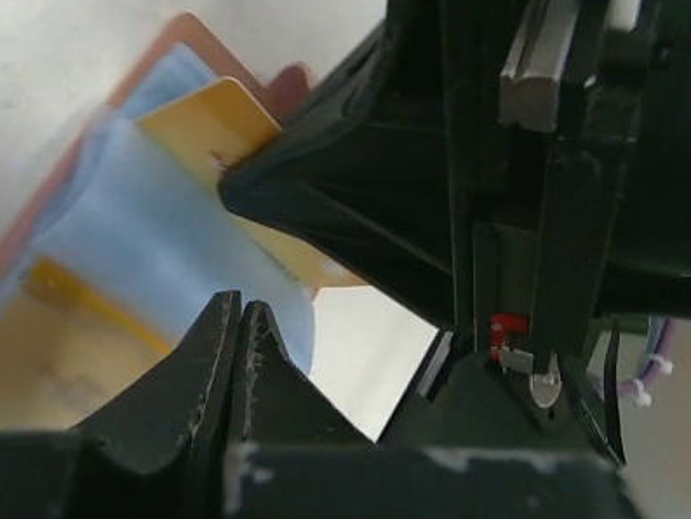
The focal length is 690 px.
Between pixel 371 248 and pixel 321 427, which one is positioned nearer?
pixel 321 427

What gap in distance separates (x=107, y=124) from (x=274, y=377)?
0.13 meters

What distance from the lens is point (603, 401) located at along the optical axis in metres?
0.39

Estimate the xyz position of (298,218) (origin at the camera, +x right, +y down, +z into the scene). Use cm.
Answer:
(-1.3, -1.1, 18.4)

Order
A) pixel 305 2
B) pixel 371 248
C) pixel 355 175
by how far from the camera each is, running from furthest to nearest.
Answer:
pixel 305 2 > pixel 371 248 > pixel 355 175

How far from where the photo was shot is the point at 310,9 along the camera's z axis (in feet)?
0.83

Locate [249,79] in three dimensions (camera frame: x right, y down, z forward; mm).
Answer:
(-33, -62, 232)

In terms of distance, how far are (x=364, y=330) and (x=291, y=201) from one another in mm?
112

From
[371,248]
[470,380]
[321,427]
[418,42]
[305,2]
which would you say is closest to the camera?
[321,427]

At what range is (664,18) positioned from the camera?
0.11 metres

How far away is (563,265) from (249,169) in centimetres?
8.7

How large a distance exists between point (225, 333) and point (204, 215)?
0.311 ft

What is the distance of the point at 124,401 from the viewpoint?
0.286ft

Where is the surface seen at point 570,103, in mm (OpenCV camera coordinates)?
(27, -19, 85)

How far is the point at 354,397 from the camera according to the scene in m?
0.28

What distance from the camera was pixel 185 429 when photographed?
0.08m

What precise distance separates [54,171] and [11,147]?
0.01 meters

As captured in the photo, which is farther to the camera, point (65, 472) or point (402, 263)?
point (402, 263)

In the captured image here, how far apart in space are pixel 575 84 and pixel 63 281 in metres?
0.15

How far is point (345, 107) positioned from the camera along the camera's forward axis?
0.14 metres

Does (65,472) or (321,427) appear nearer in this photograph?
(65,472)

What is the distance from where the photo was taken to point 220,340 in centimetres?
11.3

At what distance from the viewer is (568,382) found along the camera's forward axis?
0.36 m
